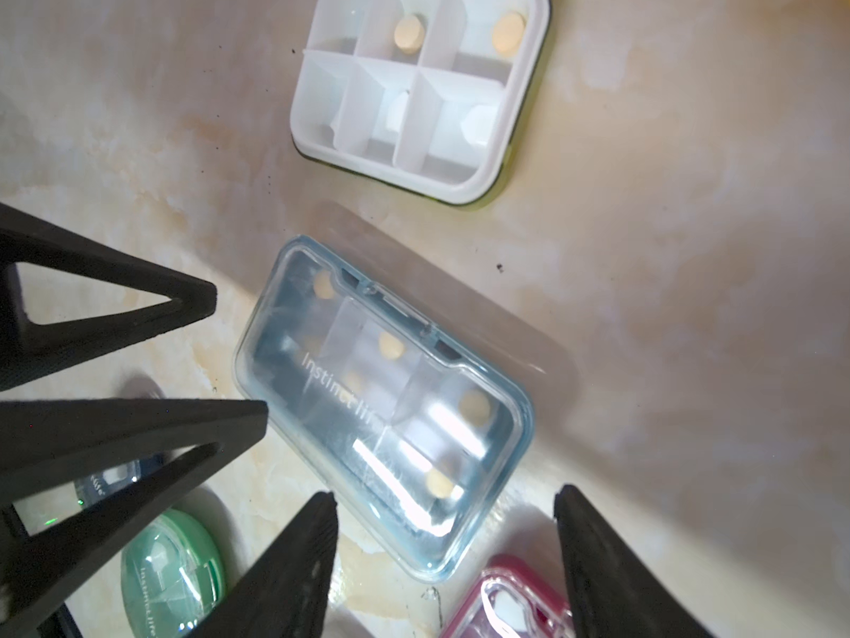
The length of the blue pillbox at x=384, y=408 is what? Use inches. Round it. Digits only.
5
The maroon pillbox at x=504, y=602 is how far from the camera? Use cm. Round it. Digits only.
11
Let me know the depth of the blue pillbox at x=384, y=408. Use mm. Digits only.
148
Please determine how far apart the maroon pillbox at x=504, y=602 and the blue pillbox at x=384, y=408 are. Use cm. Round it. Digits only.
7
